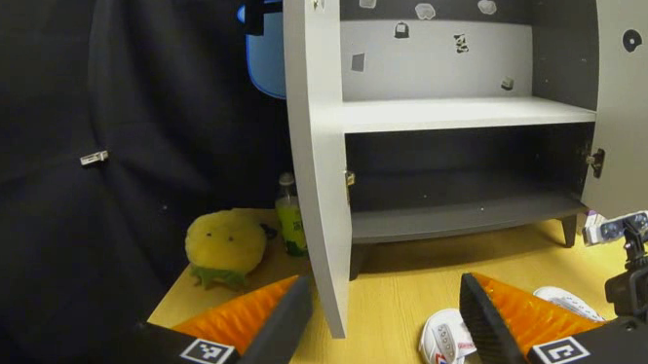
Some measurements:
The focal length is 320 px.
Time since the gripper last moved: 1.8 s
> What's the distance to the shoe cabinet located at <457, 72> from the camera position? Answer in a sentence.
The shoe cabinet located at <457, 72> appears at a camera distance of 62.6 cm.
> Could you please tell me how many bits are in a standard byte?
Eight bits
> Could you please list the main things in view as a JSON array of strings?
["open cabinet", "yellow plush toy", "bottle", "white shoes", "black curtain", "gripper fingers"]
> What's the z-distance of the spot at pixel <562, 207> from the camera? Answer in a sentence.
The spot at pixel <562, 207> appears at a camera distance of 45.8 cm.
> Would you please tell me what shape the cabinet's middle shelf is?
The shelf is a flat, rectangular board.
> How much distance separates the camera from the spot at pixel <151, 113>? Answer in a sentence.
The depth of the spot at pixel <151, 113> is 80.6 cm.
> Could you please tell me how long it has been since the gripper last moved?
1.8 s
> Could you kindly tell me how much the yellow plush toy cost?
I can't tell from the photo.
